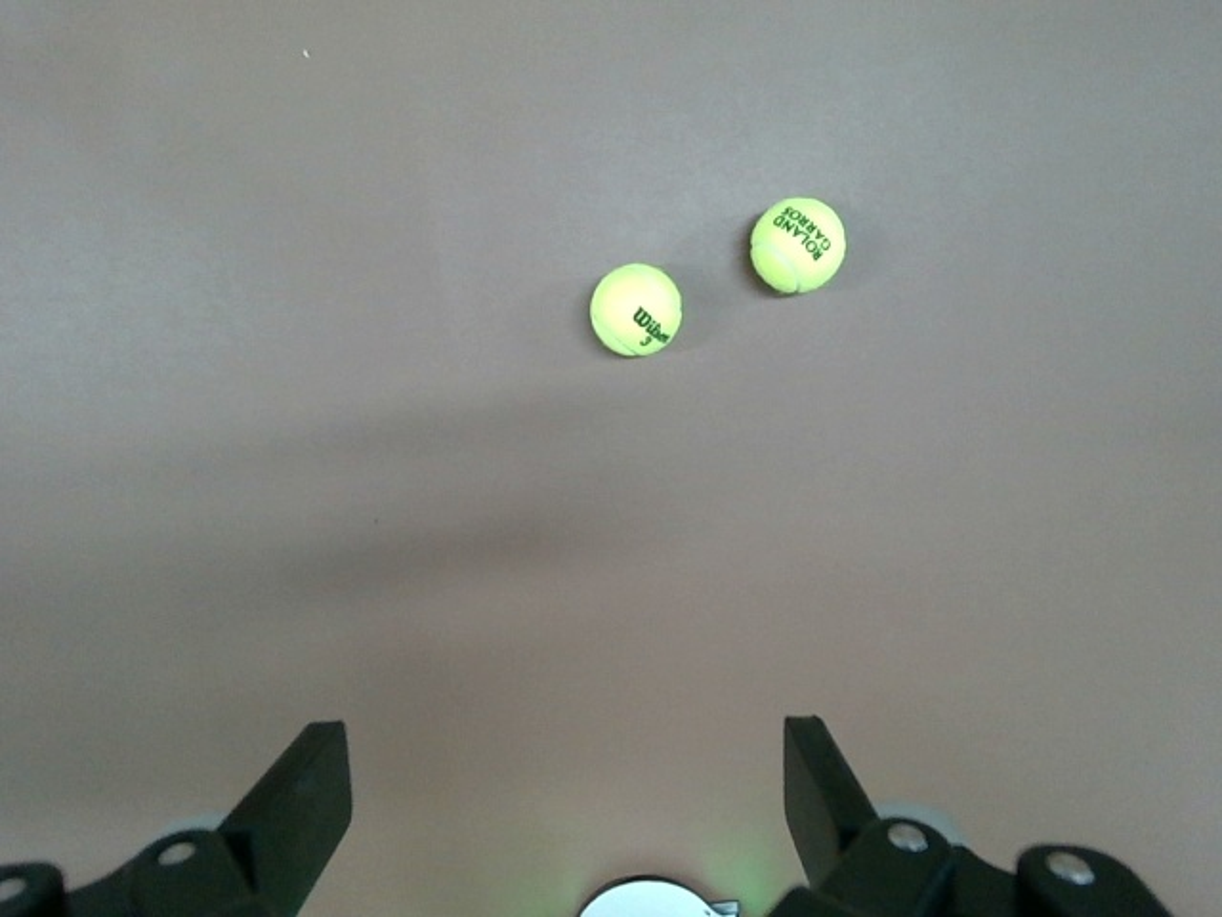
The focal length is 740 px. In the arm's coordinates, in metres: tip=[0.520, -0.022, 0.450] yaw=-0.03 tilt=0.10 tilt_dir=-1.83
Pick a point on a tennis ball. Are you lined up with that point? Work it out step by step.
Tennis ball: pixel (799, 230)
Where the gripper would land: (609, 414)
Gap right in the image ≈ 0.137 m
Gap up in the image ≈ 0.139 m
Image right, in the arm's axes = (cos(yaw), sin(yaw)) = (cos(-0.03), sin(-0.03)) = (1.000, -0.030)
Image up, in the arm's axes = (-sin(yaw), cos(yaw)) = (0.030, 1.000)
Move = gap right × image right + gap up × image up = 0.137 × (1.000, -0.030) + 0.139 × (0.030, 1.000) = (0.141, 0.135) m
New position = tip + move = (0.520, -0.022) + (0.141, 0.135) = (0.661, 0.113) m
Distance to move = √(0.141² + 0.135²) = 0.195 m
Lined up (within 0.02 m)? 0.195 ≥ 0.02, so no
